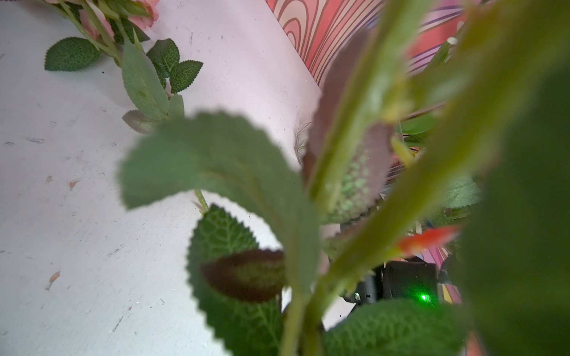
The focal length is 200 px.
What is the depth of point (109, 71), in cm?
17.9
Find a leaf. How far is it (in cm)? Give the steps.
Location: (72, 55)
Edge pixels: (72, 37), (72, 71)
Apparent size = 71 - 37 = 34 px
Real size ~ 2.6 cm
Depth = focal length * real size / apparent size = 200 * 2.6 / 34 = 15.3 cm
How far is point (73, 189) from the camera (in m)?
0.152
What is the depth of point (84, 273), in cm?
15.0
